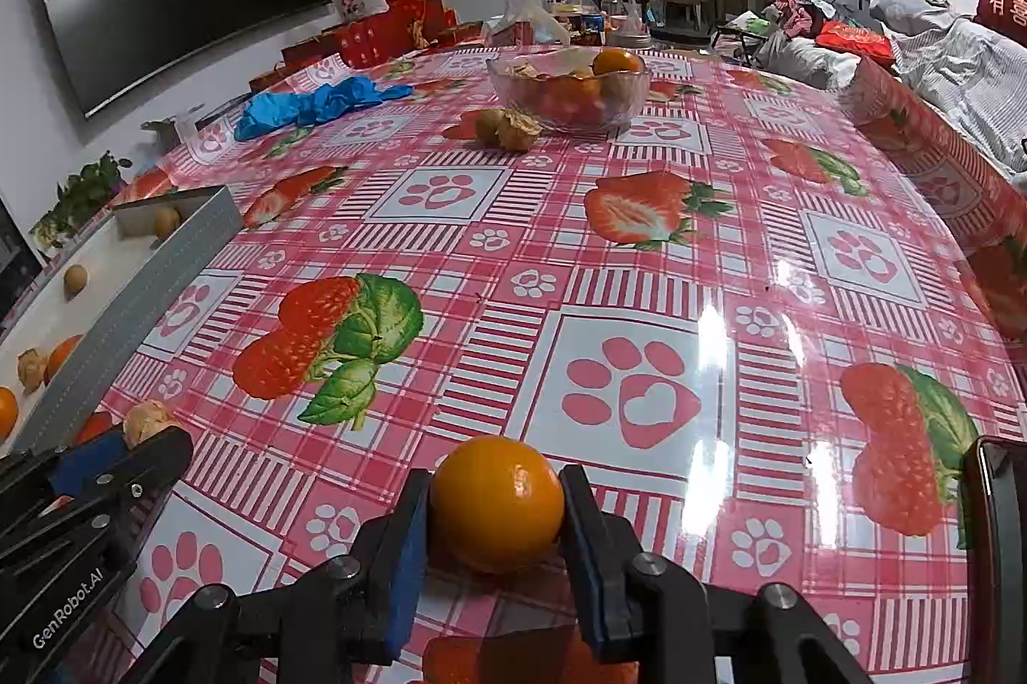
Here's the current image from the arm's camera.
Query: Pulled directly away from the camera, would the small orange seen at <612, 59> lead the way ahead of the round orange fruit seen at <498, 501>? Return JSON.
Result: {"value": "yes"}
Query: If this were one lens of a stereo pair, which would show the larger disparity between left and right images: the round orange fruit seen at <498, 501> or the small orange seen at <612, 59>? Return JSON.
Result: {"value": "the round orange fruit"}
